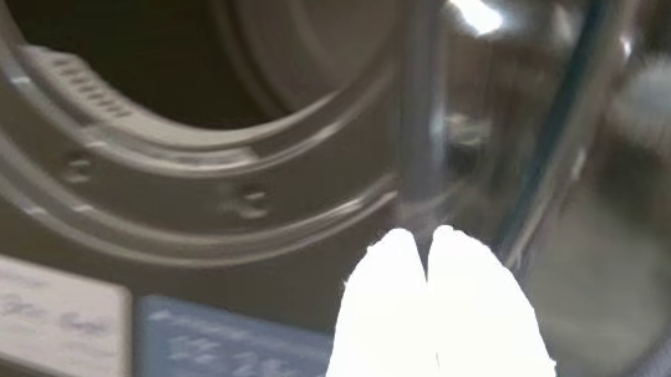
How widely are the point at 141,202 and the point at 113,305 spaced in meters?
0.089

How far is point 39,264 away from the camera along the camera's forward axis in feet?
2.268

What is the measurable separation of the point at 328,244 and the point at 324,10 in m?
0.778

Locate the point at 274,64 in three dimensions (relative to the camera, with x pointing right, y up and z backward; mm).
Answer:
(-94, 193, -1325)

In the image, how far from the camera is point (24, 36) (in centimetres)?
71.7

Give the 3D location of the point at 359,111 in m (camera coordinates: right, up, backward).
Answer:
(0.017, 0.053, -0.579)

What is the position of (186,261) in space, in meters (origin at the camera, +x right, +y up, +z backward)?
(-0.115, -0.058, -0.635)

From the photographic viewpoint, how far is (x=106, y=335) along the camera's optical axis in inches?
26.59

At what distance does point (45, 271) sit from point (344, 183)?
282mm

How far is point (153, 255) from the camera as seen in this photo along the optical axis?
0.647 meters

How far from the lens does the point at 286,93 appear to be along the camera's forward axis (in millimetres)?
1311

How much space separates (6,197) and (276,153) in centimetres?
24.9

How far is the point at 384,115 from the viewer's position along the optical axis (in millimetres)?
569

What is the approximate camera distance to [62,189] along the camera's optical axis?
2.260 feet

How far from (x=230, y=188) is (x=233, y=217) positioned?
0.022m

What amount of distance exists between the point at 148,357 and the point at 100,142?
181 millimetres

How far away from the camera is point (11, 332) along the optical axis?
72.0 cm

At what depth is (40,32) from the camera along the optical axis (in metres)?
0.745
